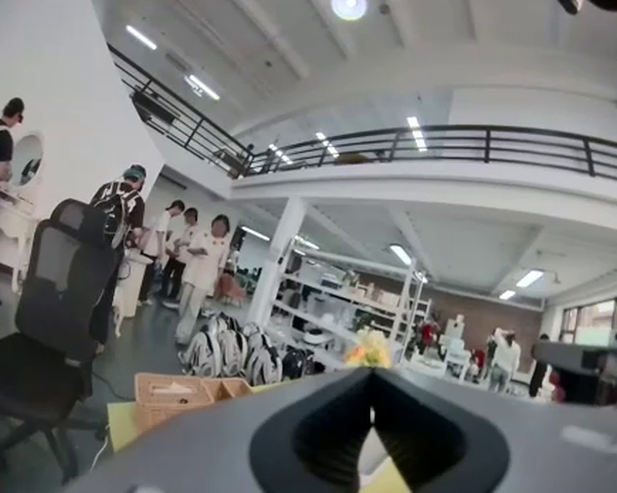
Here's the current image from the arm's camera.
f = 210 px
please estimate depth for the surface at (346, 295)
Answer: The surface at (346, 295) sits about 2467 mm away.
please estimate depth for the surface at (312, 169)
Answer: The surface at (312, 169) sits about 3341 mm away.
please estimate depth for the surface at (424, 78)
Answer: The surface at (424, 78) sits about 3107 mm away.
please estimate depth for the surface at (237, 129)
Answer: The surface at (237, 129) sits about 7082 mm away.
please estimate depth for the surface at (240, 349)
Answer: The surface at (240, 349) sits about 2192 mm away.
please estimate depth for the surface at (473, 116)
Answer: The surface at (473, 116) sits about 2388 mm away.
